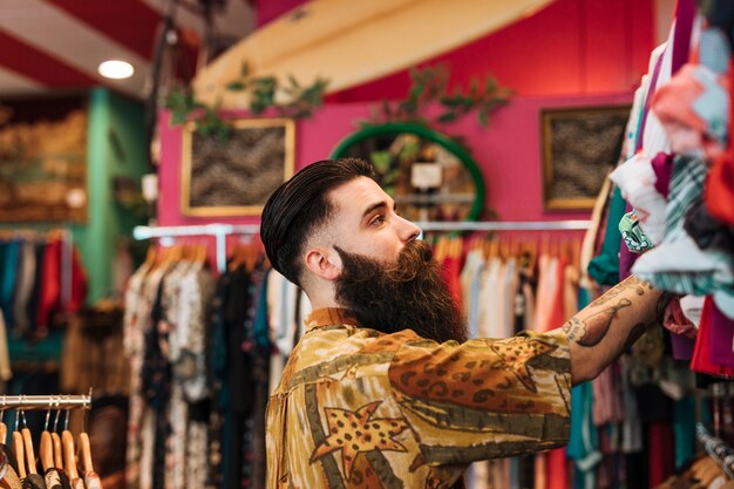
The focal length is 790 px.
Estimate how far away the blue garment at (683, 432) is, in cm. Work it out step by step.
Edge pixels: (684, 396), (684, 465)
Physical size ≈ 31.4 cm
Size in the image = 465 - 396 = 69 px
Depth = focal length * physical size / size in the image = 790 * 31.4 / 69 = 359.5 cm
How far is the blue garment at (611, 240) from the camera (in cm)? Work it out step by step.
Edge pixels: (614, 187), (606, 286)
Physical size ≈ 26.3 cm
Size in the image = sqrt((614 - 606)^2 + (286 - 187)^2) = 99 px
Depth = focal length * physical size / size in the image = 790 * 26.3 / 99 = 209.9 cm
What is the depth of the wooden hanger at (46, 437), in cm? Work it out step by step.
Edge pixels: (47, 409), (50, 468)
Physical size ≈ 13.8 cm
Size in the image = sqrt((50 - 47)^2 + (468 - 409)^2) = 59 px
Depth = focal length * physical size / size in the image = 790 * 13.8 / 59 = 184.8 cm
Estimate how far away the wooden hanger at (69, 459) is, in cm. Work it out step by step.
Edge pixels: (65, 429), (74, 488)
Physical size ≈ 14.0 cm
Size in the image = sqrt((74 - 65)^2 + (488 - 429)^2) = 60 px
Depth = focal length * physical size / size in the image = 790 * 14.0 / 60 = 184.3 cm
